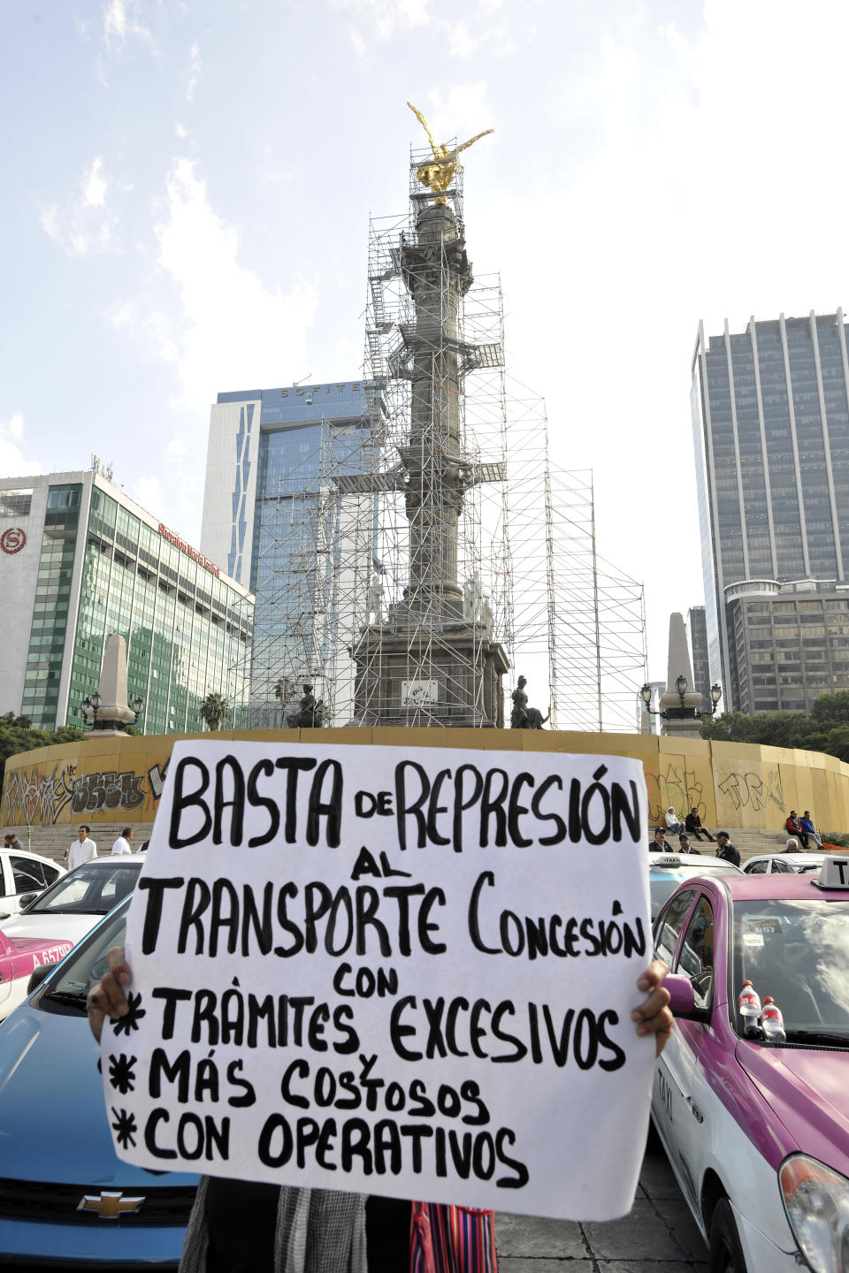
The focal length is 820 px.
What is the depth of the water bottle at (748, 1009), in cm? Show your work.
Edge pixels: (747, 980), (752, 1037)
True span ≈ 21.1 cm
Span in pixels = √((752 − 747)² + (1037 − 980)²) = 57 px
Distance from the camera = focal length × true span / span in pixels = 820 × 21.1 / 57 = 303.5 cm
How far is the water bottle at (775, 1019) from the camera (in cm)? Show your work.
Edge pixels: (767, 995), (775, 1042)
True span ≈ 16.9 cm
Span in pixels = √((775 − 767)² + (1042 − 995)²) = 48 px
Distance from the camera = focal length × true span / span in pixels = 820 × 16.9 / 48 = 288.7 cm
